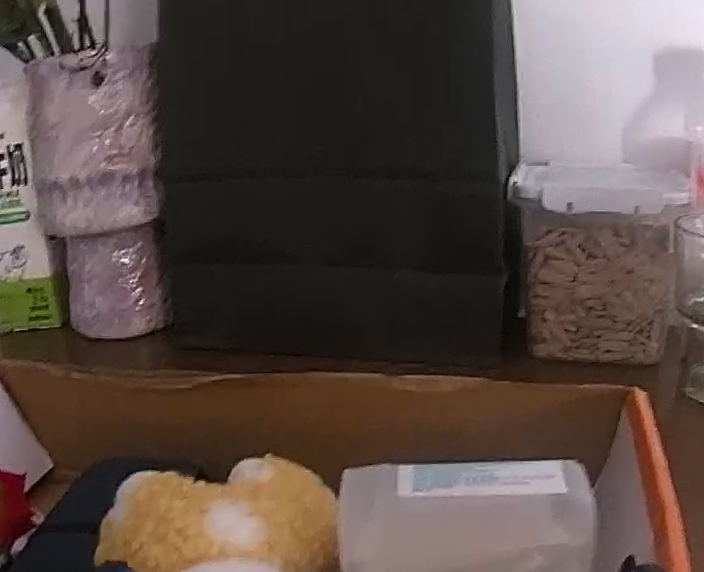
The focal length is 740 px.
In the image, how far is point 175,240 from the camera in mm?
566

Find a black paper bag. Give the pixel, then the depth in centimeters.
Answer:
[339,125], 49.8 centimeters

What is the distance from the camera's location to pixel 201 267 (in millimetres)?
561

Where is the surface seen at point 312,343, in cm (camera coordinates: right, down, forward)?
(-2.9, 4.2, 54.3)

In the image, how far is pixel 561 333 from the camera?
49.1cm

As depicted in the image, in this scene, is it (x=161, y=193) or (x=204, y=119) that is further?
(x=161, y=193)

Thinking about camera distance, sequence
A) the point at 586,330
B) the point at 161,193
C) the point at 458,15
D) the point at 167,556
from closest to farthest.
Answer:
the point at 167,556
the point at 458,15
the point at 586,330
the point at 161,193

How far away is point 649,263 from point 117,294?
16.50 inches

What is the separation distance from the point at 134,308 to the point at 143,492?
398 mm

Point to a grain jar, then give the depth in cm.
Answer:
[597,274], 47.1 cm

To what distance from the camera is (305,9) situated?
488 millimetres

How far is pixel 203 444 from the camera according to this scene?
0.35 m

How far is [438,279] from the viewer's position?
49.9 centimetres

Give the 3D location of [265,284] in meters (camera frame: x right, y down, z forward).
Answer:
(-0.064, -0.002, 0.544)

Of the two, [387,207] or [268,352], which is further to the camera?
[268,352]

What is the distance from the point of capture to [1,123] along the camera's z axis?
23.88 inches

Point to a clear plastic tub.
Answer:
[468, 522]

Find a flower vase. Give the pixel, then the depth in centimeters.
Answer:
(100, 195), 56.4 centimeters

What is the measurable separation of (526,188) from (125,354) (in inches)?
13.28

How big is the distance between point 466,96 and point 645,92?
0.17 m

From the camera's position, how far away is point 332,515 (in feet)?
0.87

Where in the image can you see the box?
[304,388]

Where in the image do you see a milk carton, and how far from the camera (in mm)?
(11, 234), 632 mm
